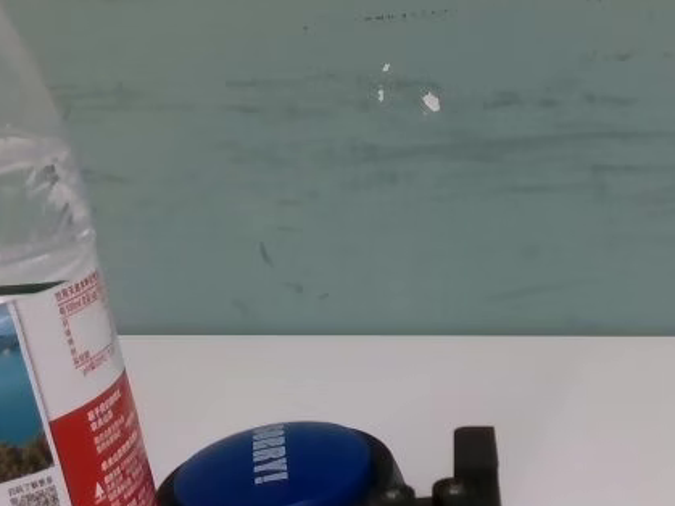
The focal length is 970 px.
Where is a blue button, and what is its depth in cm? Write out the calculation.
Position in the image: (273, 479)
Opposite edges: (178, 504), (371, 455)
Span in the image = √((371 - 178)² + (504 - 455)²) = 199 px
Actual span ≈ 6.2 cm
Depth = focal length · actual span / span in the image = 970 · 6.2 / 199 = 30.2 cm
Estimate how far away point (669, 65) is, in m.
0.450
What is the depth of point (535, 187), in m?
0.487
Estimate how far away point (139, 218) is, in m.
0.556
